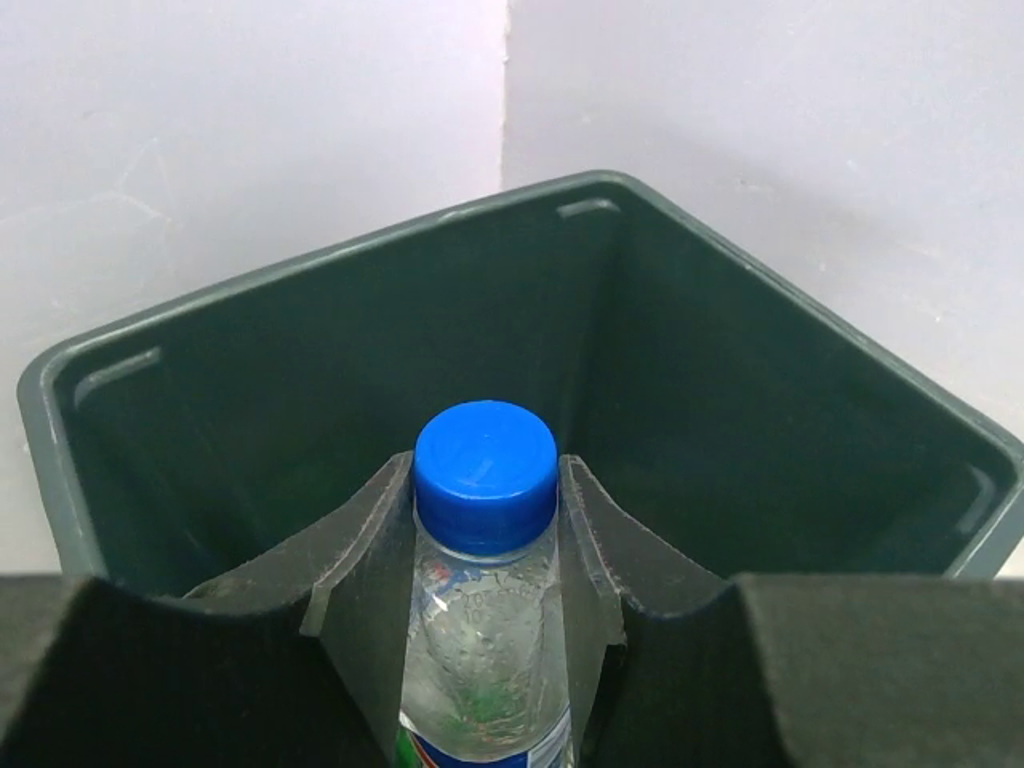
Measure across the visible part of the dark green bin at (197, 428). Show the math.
Real size: about 35.9 cm
Edge pixels: (19, 391), (913, 371)
Size in the image = sqrt((913 - 19)^2 + (391 - 371)^2) = 894 px
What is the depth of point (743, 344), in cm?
33.2
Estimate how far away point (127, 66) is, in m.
0.28
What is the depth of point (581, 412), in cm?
47.5
